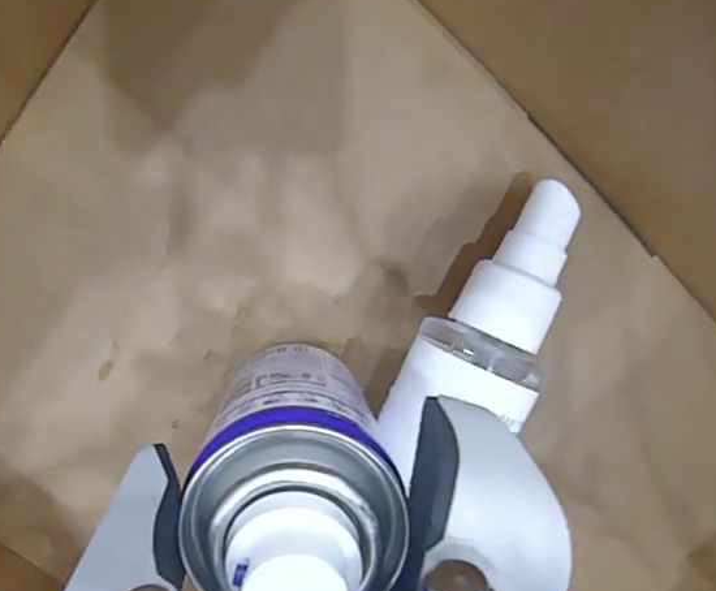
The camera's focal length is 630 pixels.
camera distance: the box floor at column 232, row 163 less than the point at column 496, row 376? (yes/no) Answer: no
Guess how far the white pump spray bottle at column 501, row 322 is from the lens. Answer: 184 mm
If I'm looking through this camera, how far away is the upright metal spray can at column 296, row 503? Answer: 93 mm
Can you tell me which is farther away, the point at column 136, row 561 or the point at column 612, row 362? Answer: the point at column 612, row 362
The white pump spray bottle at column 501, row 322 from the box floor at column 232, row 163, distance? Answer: 97 mm
